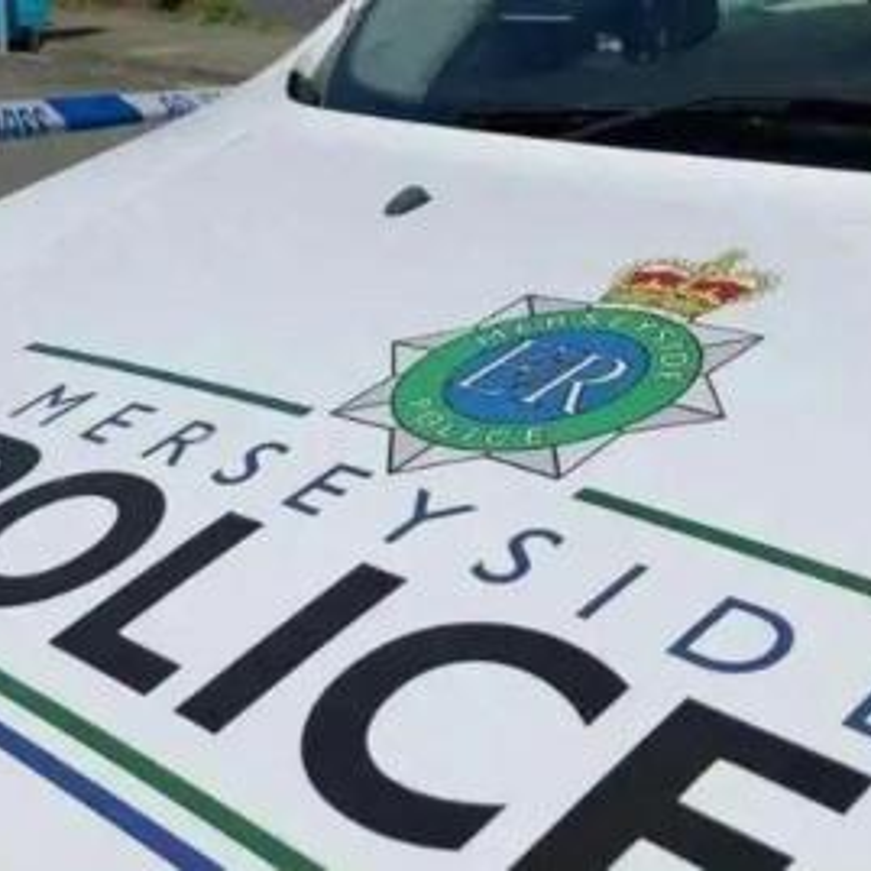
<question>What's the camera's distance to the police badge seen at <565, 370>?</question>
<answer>I'd estimate 1721 mm.</answer>
